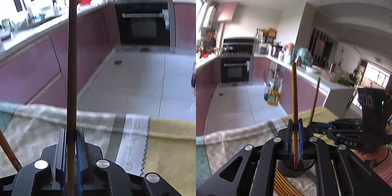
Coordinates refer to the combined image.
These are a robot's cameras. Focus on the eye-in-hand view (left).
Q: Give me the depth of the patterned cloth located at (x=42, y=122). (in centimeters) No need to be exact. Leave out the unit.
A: 36
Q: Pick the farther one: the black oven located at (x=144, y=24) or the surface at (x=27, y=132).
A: black oven located at (x=144, y=24)
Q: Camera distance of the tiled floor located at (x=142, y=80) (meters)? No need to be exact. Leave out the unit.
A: 1.73
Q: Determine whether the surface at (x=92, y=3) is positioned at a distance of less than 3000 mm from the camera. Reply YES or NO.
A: YES
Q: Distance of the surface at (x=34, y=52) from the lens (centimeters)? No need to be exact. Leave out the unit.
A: 95
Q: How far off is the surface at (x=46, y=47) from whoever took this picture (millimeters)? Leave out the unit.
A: 1056
